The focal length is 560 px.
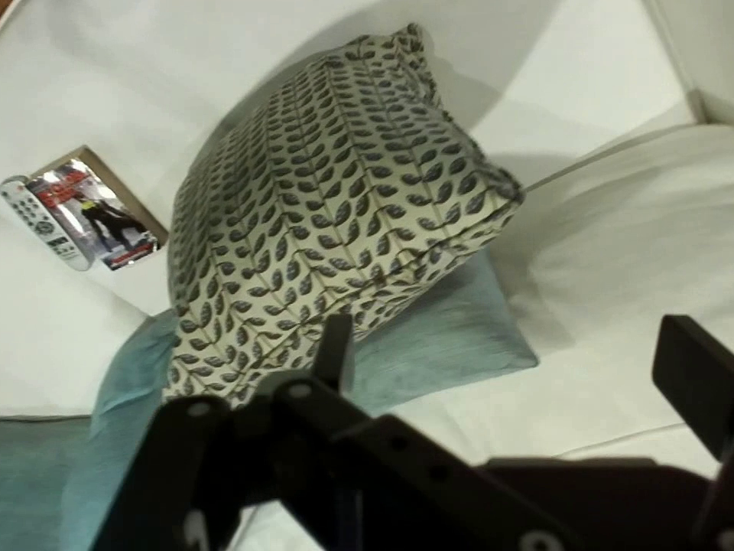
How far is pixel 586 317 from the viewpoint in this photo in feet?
2.15

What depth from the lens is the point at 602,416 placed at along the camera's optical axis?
0.64 meters

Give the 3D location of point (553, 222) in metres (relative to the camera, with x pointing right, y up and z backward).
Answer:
(0.257, 0.073, -0.759)

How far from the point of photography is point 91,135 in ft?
2.62

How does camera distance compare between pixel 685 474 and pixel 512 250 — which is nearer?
pixel 685 474

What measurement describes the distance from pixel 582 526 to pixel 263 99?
2.483ft

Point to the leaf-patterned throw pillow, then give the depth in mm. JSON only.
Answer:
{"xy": [331, 176], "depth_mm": 492}

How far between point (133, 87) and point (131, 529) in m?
0.78

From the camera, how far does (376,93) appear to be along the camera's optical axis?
1.879 ft

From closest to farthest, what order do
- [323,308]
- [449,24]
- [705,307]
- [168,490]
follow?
[168,490] < [323,308] < [705,307] < [449,24]

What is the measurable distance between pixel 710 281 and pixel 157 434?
2.140 ft

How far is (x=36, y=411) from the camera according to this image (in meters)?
1.16

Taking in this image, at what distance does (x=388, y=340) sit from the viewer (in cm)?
63.4

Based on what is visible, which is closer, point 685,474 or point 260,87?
point 685,474

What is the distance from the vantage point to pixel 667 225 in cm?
65.3

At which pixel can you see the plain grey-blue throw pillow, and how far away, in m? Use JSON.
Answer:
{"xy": [449, 333], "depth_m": 0.608}

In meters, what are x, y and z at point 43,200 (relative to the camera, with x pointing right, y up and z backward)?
(-0.468, 0.108, -0.840)

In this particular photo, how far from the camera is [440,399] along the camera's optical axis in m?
0.72

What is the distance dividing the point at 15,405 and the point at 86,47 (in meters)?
0.77
